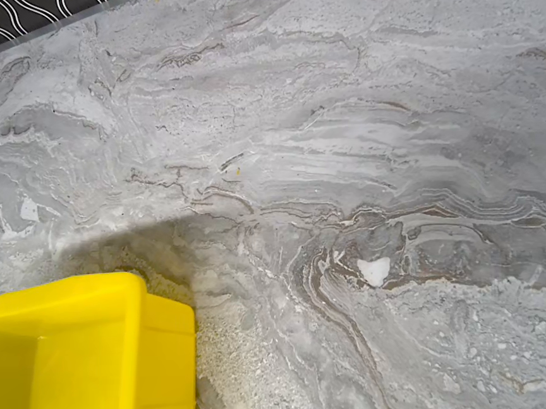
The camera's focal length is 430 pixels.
Tell me the distance between the camera and the bin near (x=62, y=408). Answer: Roughly 0.340 meters.
From where this photo was taken, how far away is the point at (x=303, y=146)? Answer: Somewhere near 0.328 meters.
Report the depth value at the point at (x=212, y=285). Answer: The point at (x=212, y=285) sits about 0.322 meters away.
ok so the point at (x=126, y=351) and the point at (x=79, y=8), which one is further away from the camera in this shot Answer: It would be the point at (x=79, y=8).
In terms of depth, which comes first from the camera: the point at (x=105, y=382) or the point at (x=299, y=360)? Answer: The point at (x=299, y=360) sits closer.
